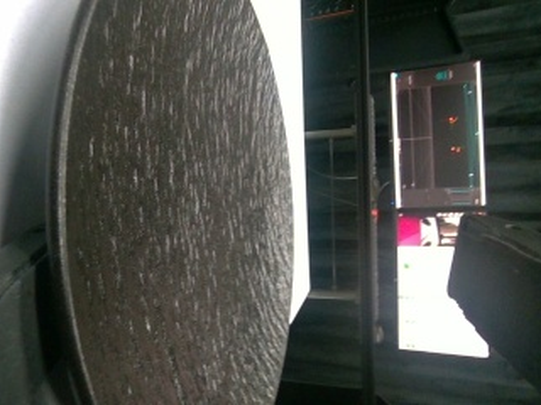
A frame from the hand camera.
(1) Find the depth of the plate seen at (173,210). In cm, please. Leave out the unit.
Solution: 12.5
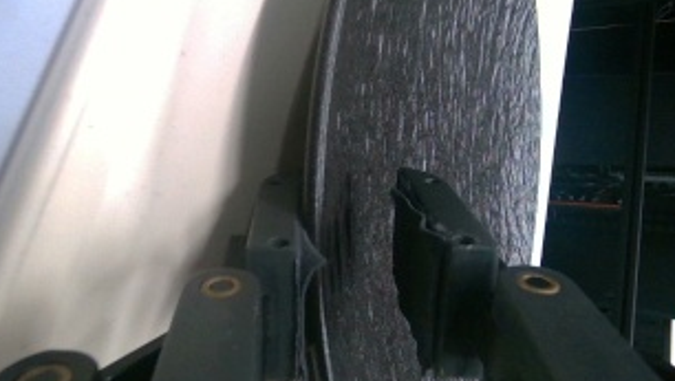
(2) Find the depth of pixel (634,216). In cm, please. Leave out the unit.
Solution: 112.4
